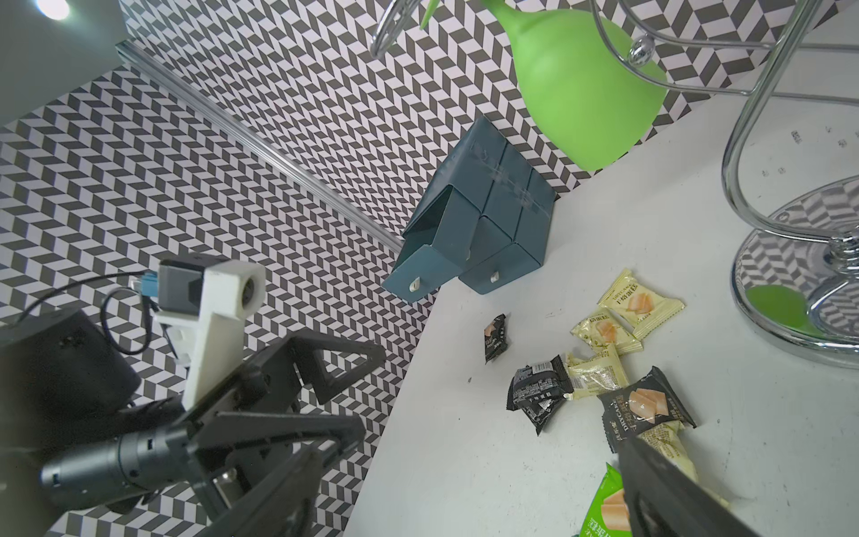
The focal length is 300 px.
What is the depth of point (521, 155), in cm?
60.6
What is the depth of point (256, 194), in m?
0.82
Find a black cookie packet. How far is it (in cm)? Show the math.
Location: (496, 330)
Edges: (494, 319), (496, 356)
Size in the image = √((496 - 494)² + (356 - 319)²) = 37 px
Real size ≈ 6.5 cm
Depth = focal length × real size / size in the image = 300 × 6.5 / 37 = 52.7 cm
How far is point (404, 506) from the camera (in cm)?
49.2
